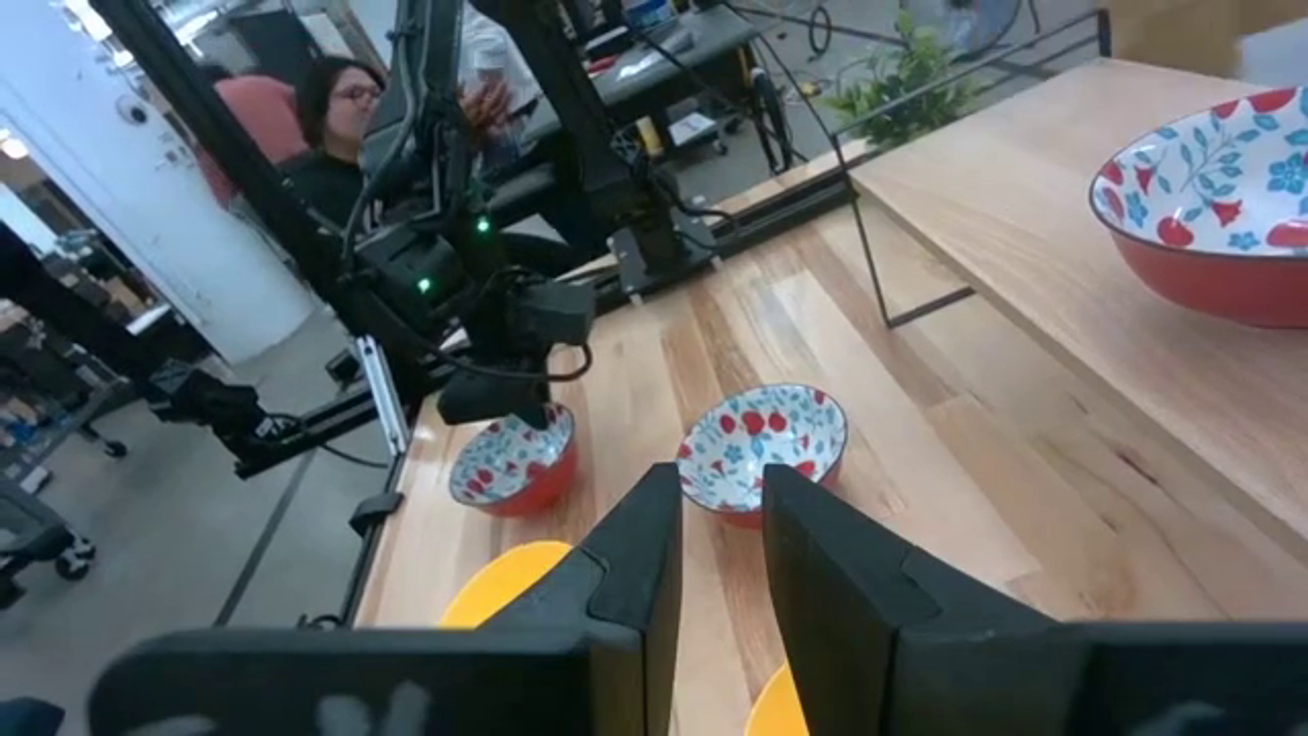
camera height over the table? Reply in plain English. It's 0.360 metres up.
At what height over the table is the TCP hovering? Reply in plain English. The drop is 0.283 metres.
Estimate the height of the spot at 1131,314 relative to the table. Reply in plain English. It's 0.152 metres up.
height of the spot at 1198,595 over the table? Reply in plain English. It's 0.000 metres up.
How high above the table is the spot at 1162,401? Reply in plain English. Its height is 0.152 metres.
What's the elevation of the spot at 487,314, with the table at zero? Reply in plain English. It's 0.165 metres up.
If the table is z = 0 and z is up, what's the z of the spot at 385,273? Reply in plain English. It's 0.245 metres up.
